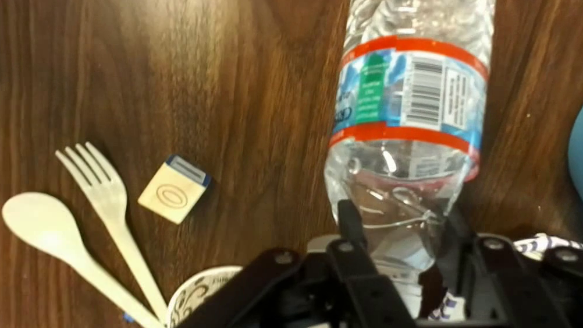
Q: Quick check: how far is the spot at (219, 4) from the spot at (201, 285)?
A) 12.3 in
B) 7.5 in
A: B
Q: Quick check: how far is the spot at (466, 201) from the spot at (508, 85)?
A) 3.6 in
B) 6.0 in
A: A
Q: Quick check: how far is the spot at (142, 25) from the spot at (104, 248)?
A) 10.7 in
B) 6.0 in
A: B
Q: Range to the spot at (219, 4)?
A) 10.3 in
B) 17.9 in
A: A
Q: What is the distance between the camera and the spot at (508, 85)?
A) 17.0 in
B) 11.6 in
A: B
